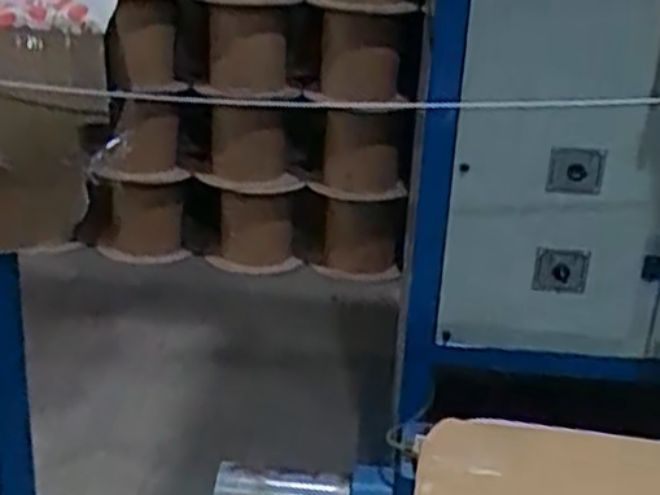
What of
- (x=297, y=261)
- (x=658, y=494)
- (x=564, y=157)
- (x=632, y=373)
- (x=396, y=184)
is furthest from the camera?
(x=297, y=261)

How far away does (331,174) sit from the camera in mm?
2778

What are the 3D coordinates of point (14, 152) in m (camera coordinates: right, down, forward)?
(-0.442, -0.134, 1.279)

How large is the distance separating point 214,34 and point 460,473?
5.860ft

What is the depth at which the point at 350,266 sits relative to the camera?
2.841m

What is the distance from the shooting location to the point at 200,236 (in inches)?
116.53

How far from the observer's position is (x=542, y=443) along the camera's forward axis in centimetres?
90.5

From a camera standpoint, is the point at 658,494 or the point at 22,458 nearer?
the point at 658,494

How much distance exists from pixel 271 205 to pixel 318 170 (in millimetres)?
221

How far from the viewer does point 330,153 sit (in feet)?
8.994

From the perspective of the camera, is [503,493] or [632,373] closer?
[503,493]

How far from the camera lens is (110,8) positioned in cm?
121.3

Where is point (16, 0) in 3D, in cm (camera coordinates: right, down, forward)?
(-41.7, -32.8, 120.6)

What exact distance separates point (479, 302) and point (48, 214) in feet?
2.527

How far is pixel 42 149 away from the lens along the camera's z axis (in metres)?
1.283

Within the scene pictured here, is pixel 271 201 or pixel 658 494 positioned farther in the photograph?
pixel 271 201

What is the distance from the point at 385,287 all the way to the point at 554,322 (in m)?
1.183

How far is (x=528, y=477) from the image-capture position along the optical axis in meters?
0.852

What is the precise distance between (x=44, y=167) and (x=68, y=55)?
18.8 cm

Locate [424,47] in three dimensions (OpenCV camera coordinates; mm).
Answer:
(168, -355, 1604)

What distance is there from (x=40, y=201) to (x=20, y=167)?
0.186 ft

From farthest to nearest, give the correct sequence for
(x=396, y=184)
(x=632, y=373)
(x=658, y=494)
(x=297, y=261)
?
(x=297, y=261)
(x=396, y=184)
(x=632, y=373)
(x=658, y=494)

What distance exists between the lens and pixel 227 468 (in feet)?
5.118
